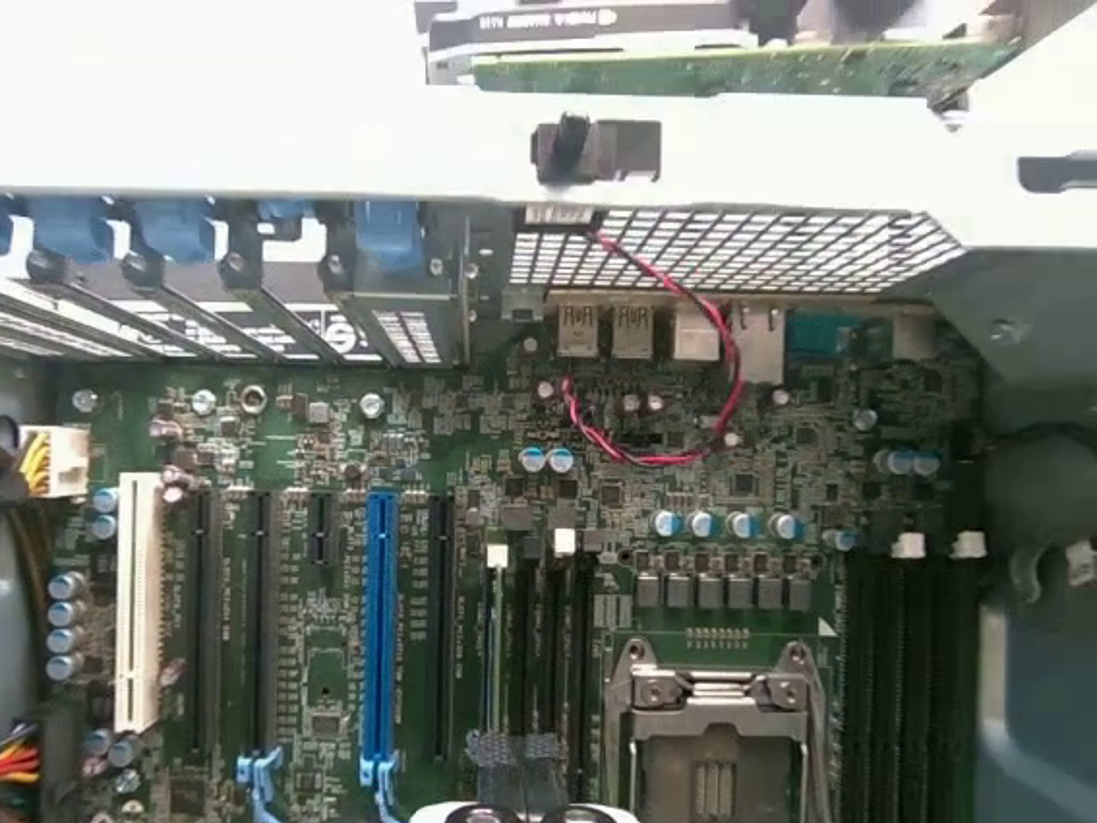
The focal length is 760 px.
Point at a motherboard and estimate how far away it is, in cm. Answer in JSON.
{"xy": [351, 589], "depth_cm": 26.8}
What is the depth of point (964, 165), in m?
0.12
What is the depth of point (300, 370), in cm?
26.8
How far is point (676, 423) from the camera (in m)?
0.27
